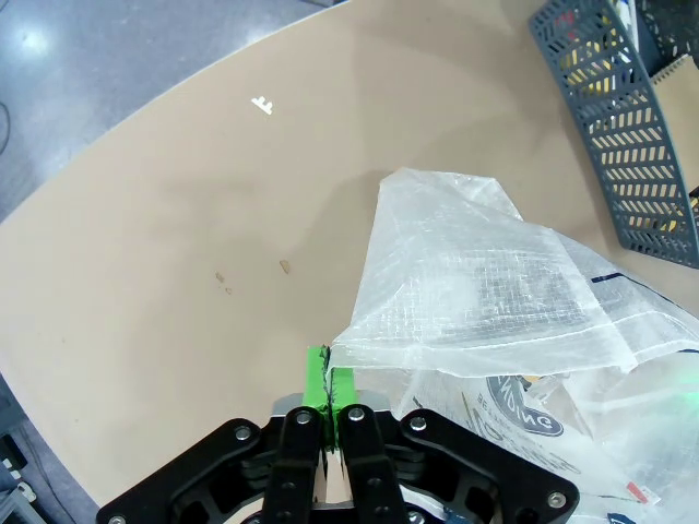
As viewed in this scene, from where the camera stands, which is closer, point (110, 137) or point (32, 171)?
point (110, 137)

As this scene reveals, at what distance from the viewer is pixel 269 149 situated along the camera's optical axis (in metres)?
0.32

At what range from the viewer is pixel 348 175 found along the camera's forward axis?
0.33 meters

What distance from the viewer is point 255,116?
1.027ft

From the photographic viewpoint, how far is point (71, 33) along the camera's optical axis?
99.6 cm

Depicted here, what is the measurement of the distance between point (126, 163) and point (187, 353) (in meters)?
0.18

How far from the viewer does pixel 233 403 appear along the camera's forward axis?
1.151ft

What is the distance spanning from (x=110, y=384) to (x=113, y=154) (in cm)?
22.5

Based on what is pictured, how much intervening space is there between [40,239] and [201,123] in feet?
0.67

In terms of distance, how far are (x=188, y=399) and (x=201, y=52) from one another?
111.3 centimetres

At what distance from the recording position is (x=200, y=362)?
342mm

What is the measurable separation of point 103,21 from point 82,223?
1.24 metres

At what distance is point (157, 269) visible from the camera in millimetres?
326

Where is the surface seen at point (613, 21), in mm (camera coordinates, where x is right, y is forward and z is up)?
(192, 200, 179)

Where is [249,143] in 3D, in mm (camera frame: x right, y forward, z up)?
(-84, 316, 104)

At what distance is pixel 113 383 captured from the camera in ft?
1.11

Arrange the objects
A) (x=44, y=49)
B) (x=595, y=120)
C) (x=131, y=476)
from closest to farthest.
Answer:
(x=595, y=120) < (x=131, y=476) < (x=44, y=49)

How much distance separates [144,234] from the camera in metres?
0.32

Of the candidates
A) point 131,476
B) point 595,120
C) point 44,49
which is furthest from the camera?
point 44,49

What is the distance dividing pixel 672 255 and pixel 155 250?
18.44 inches

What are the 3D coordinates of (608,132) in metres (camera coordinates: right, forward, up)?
(0.234, 0.287, 0.121)

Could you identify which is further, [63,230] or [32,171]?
[32,171]
